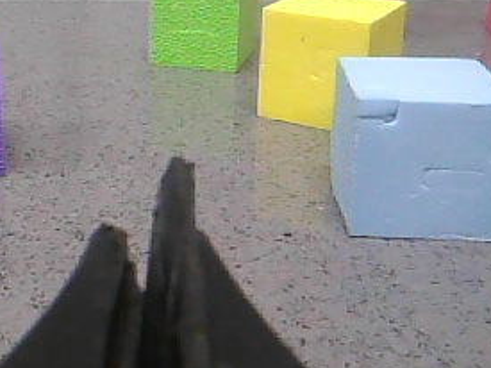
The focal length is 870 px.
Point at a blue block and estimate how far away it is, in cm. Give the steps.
Location: (425, 133)
Edges: (422, 236), (428, 59)
Size in pixels = sqrt((428 - 422)^2 + (236 - 59)^2) = 177 px
True size: about 7.6 cm
Distance from the camera = focal length * true size / size in pixels = 870 * 7.6 / 177 = 37.4 cm
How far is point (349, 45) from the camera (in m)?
0.45
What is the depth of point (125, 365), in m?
0.10
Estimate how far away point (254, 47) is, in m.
0.61
